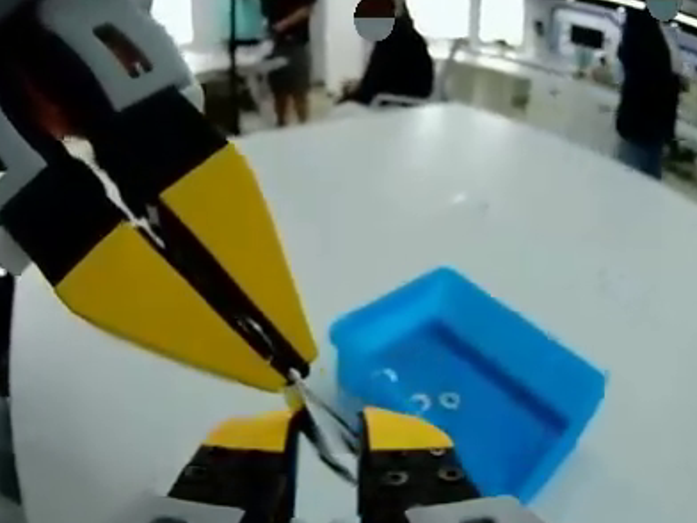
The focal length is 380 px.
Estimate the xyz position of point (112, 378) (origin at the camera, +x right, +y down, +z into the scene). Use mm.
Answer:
(-190, 101, 256)

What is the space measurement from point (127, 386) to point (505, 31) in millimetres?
5893

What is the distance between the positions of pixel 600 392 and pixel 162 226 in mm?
268

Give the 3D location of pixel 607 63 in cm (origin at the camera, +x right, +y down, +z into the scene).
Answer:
(324.8, -230.6, 334.6)

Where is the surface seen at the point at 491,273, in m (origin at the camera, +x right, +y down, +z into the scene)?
(0.158, 0.015, 0.397)

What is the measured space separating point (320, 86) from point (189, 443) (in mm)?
4123

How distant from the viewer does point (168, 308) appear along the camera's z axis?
6.7cm

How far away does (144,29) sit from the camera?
0.076m

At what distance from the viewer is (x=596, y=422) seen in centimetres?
23.8

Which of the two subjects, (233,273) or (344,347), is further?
(344,347)

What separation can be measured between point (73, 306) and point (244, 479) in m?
0.050

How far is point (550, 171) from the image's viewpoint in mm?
658

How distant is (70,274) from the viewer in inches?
2.31

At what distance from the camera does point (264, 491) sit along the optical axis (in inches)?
2.58

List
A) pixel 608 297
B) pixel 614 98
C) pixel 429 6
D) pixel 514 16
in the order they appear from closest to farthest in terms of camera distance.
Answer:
pixel 608 297
pixel 614 98
pixel 429 6
pixel 514 16

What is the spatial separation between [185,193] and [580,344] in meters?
0.363

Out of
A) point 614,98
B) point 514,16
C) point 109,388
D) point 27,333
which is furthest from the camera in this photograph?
point 514,16

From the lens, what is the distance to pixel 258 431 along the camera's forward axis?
88mm

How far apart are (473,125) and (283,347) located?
3.092 ft

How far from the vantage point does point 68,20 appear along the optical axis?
6.3 centimetres

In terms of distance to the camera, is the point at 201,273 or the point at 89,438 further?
the point at 89,438

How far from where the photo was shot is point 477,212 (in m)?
0.509

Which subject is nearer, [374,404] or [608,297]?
[374,404]
